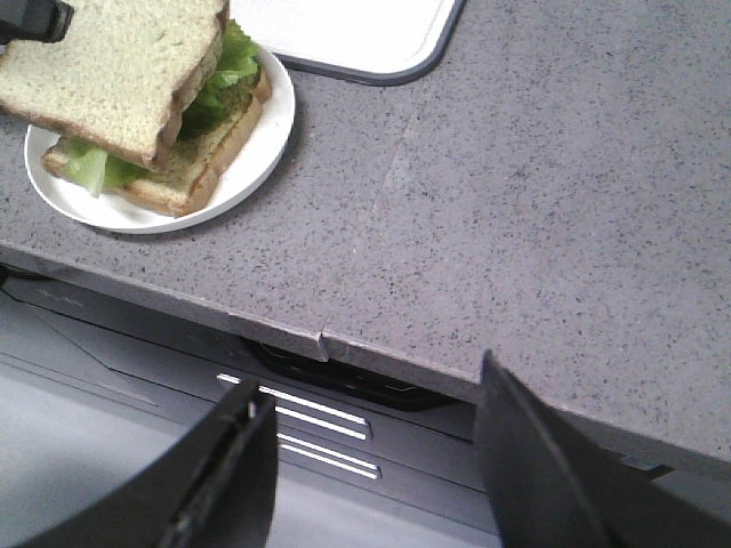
Depth to the spot at <168, 276>, please. A rough figure will do.
Answer: 344 mm
What depth would a depth sensor at the camera report for the plate at <256, 144>? A rough figure will do.
Answer: 386 mm
